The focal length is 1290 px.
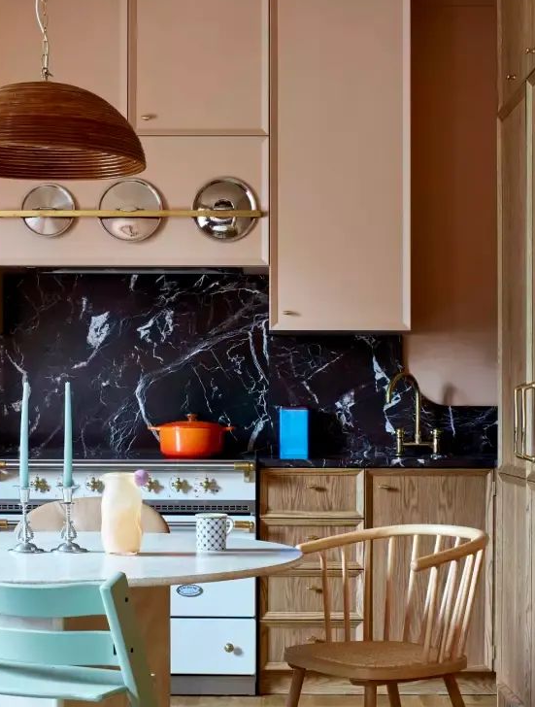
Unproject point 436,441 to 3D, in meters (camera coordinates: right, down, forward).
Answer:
(0.65, 0.34, 5.03)

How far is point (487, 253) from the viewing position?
534 cm

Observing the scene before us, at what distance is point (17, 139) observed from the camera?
2867 millimetres

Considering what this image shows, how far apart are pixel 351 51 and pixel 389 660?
2.55 m

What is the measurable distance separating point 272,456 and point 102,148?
2.25m

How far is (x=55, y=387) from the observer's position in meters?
5.23

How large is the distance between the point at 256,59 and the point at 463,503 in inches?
71.8

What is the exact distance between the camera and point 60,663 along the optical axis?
2.38 metres

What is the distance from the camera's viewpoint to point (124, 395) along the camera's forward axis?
523cm

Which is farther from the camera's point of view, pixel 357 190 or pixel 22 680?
pixel 357 190

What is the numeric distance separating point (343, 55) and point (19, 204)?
134cm

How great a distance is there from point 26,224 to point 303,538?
5.13 feet

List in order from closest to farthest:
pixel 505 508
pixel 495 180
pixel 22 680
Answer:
pixel 22 680
pixel 505 508
pixel 495 180

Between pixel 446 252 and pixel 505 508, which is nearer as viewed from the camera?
pixel 505 508

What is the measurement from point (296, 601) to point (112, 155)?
203 cm

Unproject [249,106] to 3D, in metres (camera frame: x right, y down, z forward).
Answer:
(-0.07, -0.93, 4.88)

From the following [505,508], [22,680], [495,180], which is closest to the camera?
[22,680]

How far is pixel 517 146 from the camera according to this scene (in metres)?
4.32

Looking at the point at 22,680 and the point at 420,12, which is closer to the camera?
the point at 22,680

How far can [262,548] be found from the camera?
313 cm

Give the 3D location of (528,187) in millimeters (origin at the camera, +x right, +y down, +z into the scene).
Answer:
(819, -520, 4123)

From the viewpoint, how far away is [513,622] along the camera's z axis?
4301 millimetres

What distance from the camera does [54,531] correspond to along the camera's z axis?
3.57 meters
